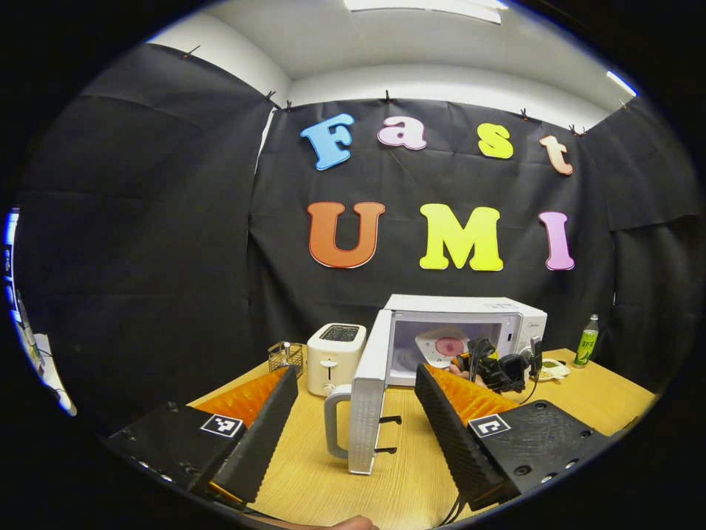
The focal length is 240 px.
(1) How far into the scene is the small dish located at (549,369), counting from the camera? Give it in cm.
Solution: 47.7 cm.
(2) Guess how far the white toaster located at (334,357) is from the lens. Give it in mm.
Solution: 459 mm.
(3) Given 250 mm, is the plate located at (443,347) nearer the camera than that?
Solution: No.
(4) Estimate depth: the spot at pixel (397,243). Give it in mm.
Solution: 904 mm.
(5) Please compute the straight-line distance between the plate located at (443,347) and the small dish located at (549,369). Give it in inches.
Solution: 17.3 in.
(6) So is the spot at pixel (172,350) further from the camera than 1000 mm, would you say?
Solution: No.
